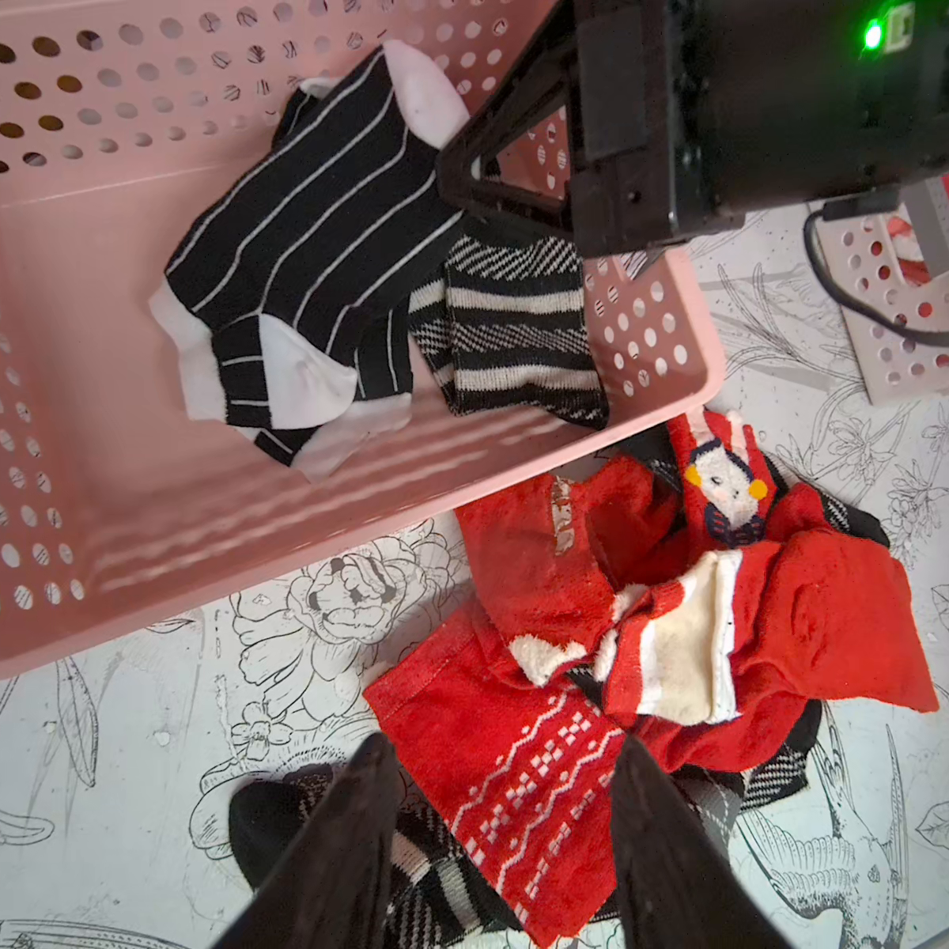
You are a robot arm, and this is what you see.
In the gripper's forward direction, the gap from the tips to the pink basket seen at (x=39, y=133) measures 20 centimetres.
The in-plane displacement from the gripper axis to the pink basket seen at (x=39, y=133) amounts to 20 centimetres to the left and 10 centimetres up.
